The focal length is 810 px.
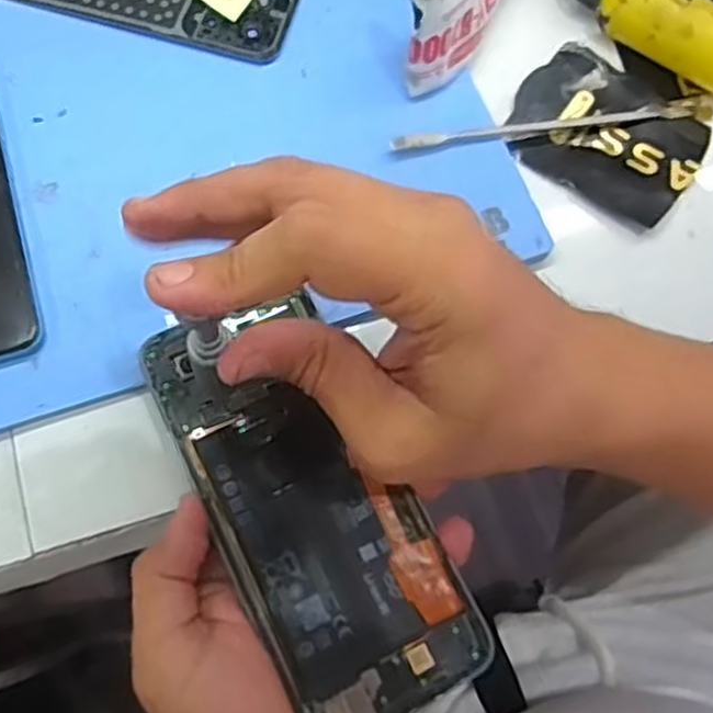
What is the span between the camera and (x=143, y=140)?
377mm

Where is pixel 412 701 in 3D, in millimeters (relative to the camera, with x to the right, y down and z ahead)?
(19, 123, 311)

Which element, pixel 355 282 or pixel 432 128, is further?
pixel 432 128

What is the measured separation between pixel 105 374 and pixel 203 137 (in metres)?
0.123

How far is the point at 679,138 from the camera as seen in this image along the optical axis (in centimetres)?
40.6

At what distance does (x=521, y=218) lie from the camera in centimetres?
37.6

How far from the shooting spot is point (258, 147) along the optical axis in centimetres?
37.6

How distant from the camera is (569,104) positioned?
0.403 meters

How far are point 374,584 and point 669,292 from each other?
7.76 inches

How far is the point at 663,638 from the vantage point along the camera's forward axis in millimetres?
505

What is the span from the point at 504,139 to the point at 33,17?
0.245 m

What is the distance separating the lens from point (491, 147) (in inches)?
15.17

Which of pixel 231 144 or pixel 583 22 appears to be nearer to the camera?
pixel 231 144

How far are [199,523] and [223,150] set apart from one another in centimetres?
17.4

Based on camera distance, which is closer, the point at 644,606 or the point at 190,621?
the point at 190,621

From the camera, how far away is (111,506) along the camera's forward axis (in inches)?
13.55

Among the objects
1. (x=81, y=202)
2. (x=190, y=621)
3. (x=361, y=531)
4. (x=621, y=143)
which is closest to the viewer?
(x=190, y=621)

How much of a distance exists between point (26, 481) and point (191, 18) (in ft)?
0.779

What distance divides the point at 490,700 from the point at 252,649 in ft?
0.751

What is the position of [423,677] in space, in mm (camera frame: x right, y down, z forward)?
(24, 116, 314)

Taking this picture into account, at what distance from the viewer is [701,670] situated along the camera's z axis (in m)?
0.483

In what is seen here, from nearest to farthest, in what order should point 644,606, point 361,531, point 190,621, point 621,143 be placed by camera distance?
point 190,621
point 361,531
point 621,143
point 644,606

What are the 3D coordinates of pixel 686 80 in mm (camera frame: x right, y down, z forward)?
(168, -143, 414)
